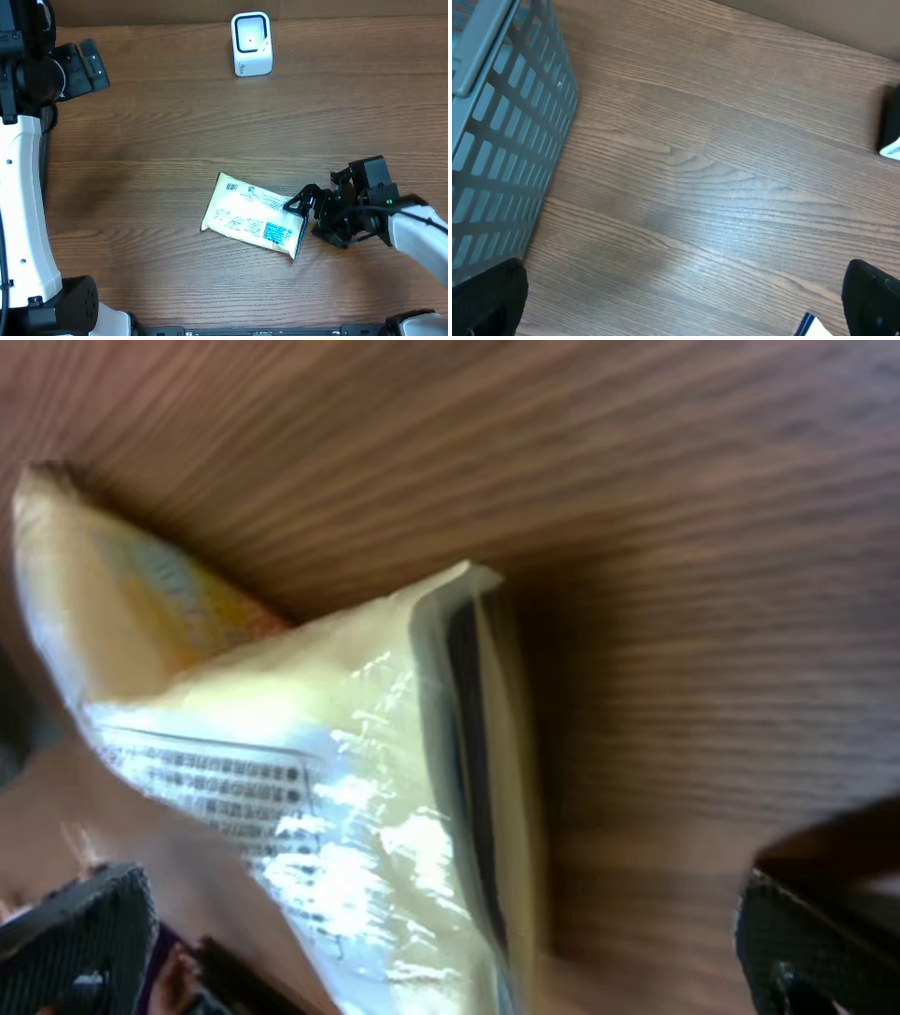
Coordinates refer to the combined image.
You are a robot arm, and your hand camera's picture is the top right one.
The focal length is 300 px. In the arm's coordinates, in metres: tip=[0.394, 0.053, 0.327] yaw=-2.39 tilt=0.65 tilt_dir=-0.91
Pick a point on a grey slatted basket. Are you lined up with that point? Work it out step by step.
Grey slatted basket: at (464, 160)
Where the gripper would land, going straight down: (661, 238)
Offset right in the picture ≈ -0.138 m
Offset up in the picture ≈ 0.058 m
Picture right, in the arm's axes = (cos(yaw), sin(yaw)) = (cos(-2.39), sin(-2.39)) = (-0.731, -0.683)
Picture up, in the arm's axes = (-sin(yaw), cos(yaw)) = (0.683, -0.731)
Move = offset right * picture right + offset up * picture up = -0.138 * (-0.731, -0.683) + 0.058 * (0.683, -0.731) = (0.140, 0.052) m
Goal = tip + move = (0.394, 0.053) + (0.140, 0.052) = (0.534, 0.105) m
Length of the move = sqrt(0.140^2 + 0.052^2) = 0.149 m
Lined up (within 0.02 m)? 0.149 >= 0.02, so no
